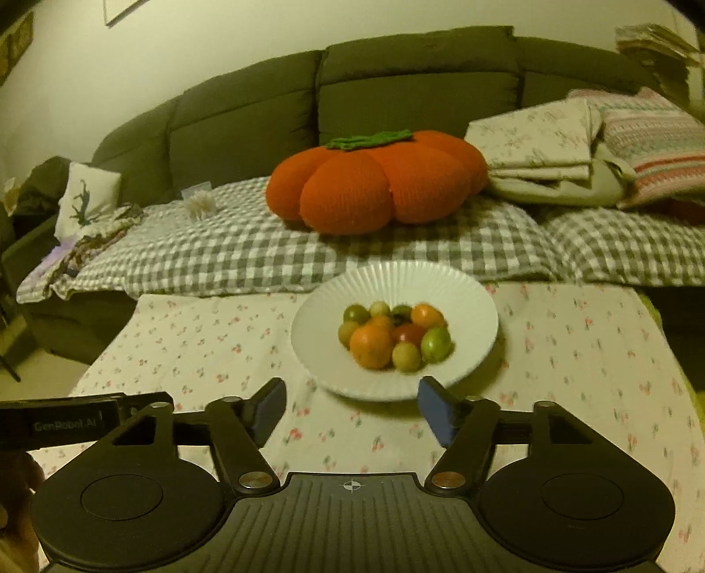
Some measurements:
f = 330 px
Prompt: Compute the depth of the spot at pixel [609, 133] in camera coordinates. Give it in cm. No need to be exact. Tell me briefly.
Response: Looks like 42 centimeters.

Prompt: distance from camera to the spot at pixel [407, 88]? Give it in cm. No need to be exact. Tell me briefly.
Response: Depth: 75 centimeters.

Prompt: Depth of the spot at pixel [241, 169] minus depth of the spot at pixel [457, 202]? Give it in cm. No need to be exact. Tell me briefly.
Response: 51 centimeters, approximately.

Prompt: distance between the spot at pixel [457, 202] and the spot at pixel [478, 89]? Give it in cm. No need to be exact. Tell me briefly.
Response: Approximately 54 centimeters.

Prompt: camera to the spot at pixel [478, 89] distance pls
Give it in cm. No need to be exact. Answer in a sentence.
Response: I'd say 69 centimeters.

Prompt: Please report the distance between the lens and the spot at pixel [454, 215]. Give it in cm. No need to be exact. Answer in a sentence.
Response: I'd say 47 centimeters.

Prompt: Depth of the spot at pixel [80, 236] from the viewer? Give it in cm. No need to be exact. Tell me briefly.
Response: Depth: 81 centimeters.

